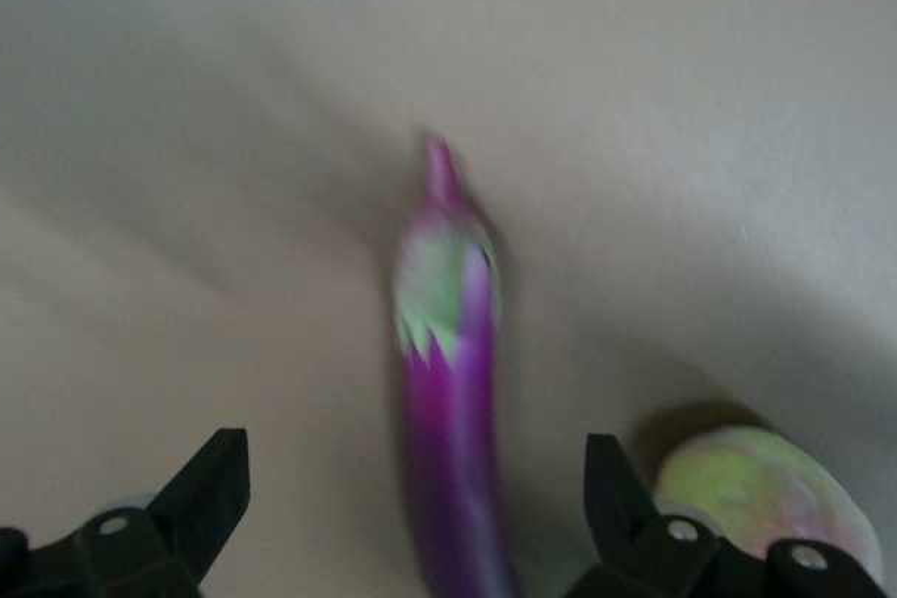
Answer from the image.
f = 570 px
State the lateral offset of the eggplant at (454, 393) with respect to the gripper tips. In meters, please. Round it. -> Probably 0.01 meters right.
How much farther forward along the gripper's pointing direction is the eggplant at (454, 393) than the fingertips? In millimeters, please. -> Close to 47 millimeters.
